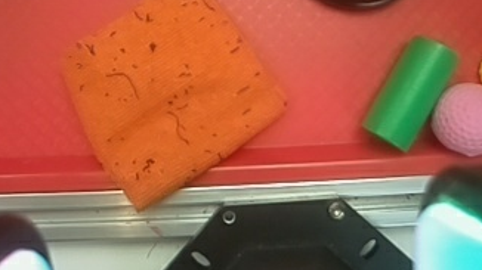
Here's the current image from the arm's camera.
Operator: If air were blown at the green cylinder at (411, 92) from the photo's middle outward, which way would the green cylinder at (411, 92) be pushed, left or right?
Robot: right
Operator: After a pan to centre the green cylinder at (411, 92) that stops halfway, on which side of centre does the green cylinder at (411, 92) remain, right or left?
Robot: right
